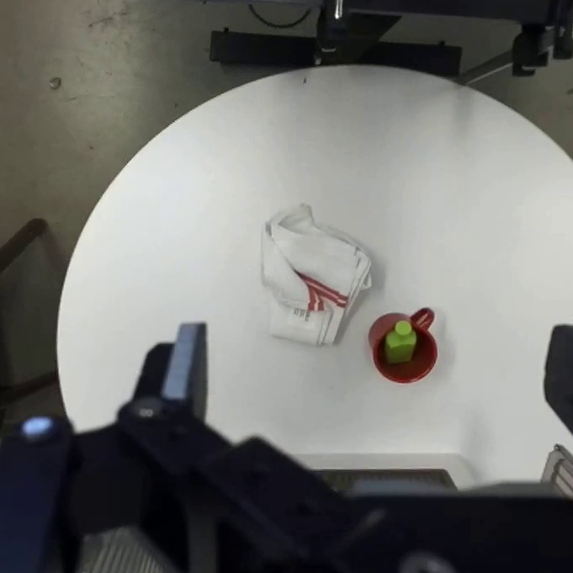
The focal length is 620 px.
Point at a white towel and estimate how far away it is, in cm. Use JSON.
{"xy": [317, 266], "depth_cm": 89.7}
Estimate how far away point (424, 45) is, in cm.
144.9
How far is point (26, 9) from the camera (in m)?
1.637
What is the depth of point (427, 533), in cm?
8.7
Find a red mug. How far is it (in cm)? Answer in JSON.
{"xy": [403, 374], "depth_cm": 90.2}
